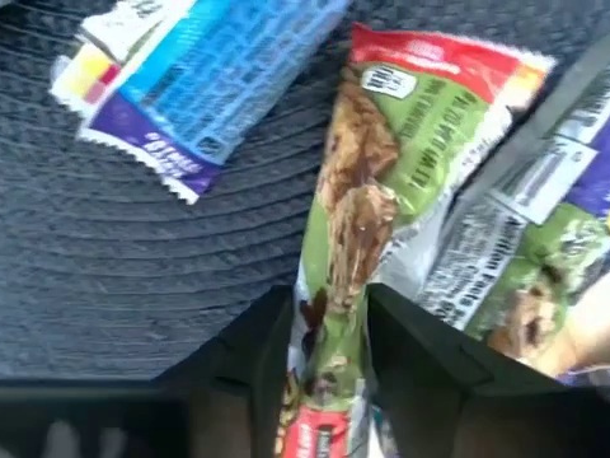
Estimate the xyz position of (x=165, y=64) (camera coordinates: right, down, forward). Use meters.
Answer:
(-0.031, -0.037, 0.091)

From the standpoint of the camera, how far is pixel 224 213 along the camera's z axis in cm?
11.4

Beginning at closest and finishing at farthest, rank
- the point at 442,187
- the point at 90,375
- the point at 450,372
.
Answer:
the point at 450,372 → the point at 442,187 → the point at 90,375

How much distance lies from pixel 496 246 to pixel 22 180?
12.1cm

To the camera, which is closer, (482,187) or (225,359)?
(225,359)

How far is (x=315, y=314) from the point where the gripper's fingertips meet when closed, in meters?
0.015

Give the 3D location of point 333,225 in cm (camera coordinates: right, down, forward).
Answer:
(0.6, -0.1, 9.4)

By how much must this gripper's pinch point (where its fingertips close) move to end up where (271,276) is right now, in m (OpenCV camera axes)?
(-0.017, -0.006, 0.011)

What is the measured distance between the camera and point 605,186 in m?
0.099

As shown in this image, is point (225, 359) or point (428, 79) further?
point (428, 79)

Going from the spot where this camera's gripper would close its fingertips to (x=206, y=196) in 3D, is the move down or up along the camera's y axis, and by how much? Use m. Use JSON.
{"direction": "up", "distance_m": 0.029}

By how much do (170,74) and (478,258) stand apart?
0.282ft

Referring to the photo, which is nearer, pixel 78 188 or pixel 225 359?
pixel 225 359

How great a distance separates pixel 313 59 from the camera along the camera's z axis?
0.102 metres

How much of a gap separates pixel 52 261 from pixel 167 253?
3.0cm

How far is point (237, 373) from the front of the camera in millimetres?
61

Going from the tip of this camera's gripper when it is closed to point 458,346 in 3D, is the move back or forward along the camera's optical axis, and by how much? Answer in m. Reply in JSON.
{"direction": "back", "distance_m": 0.039}

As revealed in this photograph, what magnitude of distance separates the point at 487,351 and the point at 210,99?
0.078 m

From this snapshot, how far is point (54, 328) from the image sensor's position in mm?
114

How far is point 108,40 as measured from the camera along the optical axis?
0.282 ft

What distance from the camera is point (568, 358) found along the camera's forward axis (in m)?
0.140

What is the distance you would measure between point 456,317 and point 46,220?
0.110 metres

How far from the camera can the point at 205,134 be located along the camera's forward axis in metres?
0.099

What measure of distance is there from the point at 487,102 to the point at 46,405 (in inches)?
3.78

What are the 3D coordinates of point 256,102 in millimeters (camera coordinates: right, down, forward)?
(-12, -31, 100)

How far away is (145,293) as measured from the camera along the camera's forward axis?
11.6 centimetres

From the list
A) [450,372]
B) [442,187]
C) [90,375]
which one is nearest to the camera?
[450,372]
